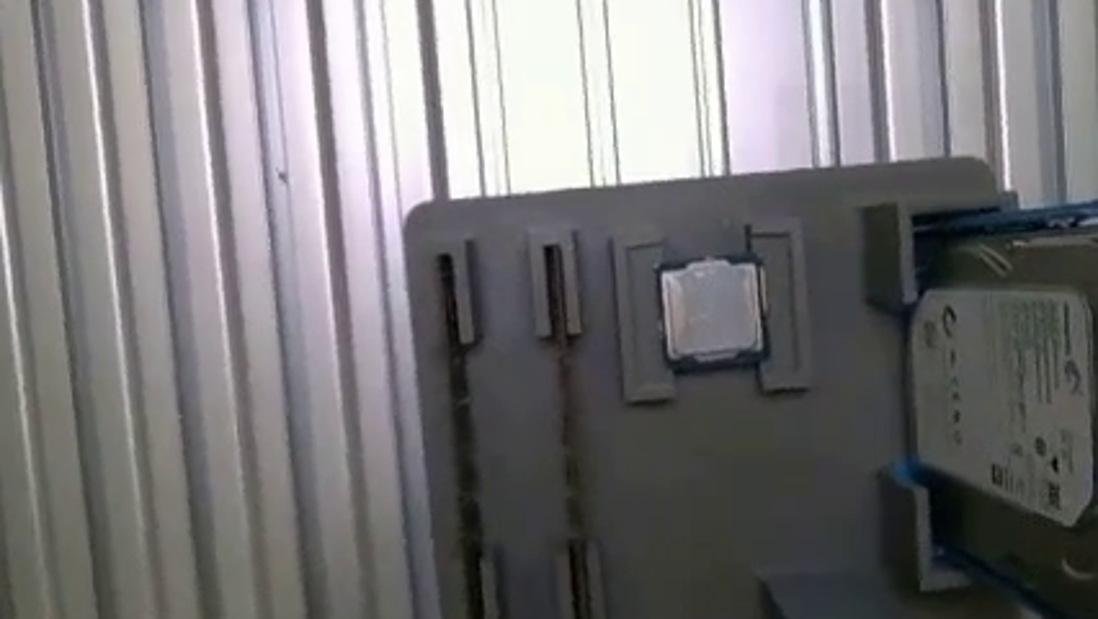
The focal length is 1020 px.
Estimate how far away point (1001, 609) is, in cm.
36.1
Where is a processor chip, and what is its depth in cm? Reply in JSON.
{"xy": [712, 295], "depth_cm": 34.3}
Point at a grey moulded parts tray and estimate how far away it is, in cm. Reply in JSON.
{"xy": [661, 370], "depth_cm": 35.0}
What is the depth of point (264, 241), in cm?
36.9
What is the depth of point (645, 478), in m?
0.359
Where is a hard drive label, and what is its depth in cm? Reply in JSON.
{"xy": [998, 357], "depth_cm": 27.9}
